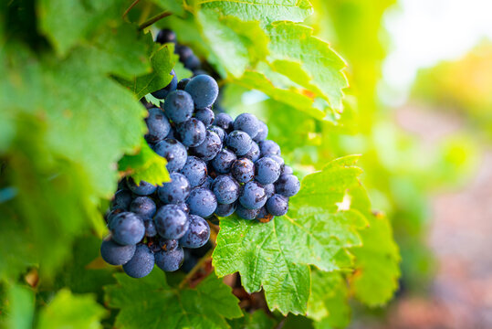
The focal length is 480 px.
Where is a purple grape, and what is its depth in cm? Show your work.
Pixel: (140, 262)
Edge pixels: (131, 277), (148, 247)
Span in the image = √((148 − 131)² + (277 − 247)²) = 34 px
Real span ≈ 1.5 cm
Distance from the camera = focal length × real span ÷ span in the image = 480 × 1.5 ÷ 34 = 21.2 cm
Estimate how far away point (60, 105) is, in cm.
17.3
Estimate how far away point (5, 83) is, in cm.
16.5
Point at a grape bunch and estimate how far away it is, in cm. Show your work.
Pixel: (195, 181)
Edge pixels: (120, 263), (254, 115)
Span in the image = √((254 − 120)² + (263 − 115)²) = 200 px
Real span ≈ 9.1 cm
Distance from the camera = focal length × real span ÷ span in the image = 480 × 9.1 ÷ 200 = 21.8 cm
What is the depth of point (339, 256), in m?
0.26
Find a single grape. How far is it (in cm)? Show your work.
Pixel: (116, 252)
Edge pixels: (100, 249), (132, 255)
Span in the image = √((132 − 100)² + (255 − 249)²) = 33 px
Real span ≈ 1.4 cm
Distance from the camera = focal length × real span ÷ span in the image = 480 × 1.4 ÷ 33 = 20.4 cm
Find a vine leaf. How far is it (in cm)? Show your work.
Pixel: (293, 240)
Edge pixels: (242, 282), (359, 173)
Span in the image = √((359 − 242)² + (282 − 173)²) = 160 px
Real span ≈ 8.5 cm
Distance from the camera = focal length × real span ÷ span in the image = 480 × 8.5 ÷ 160 = 25.5 cm
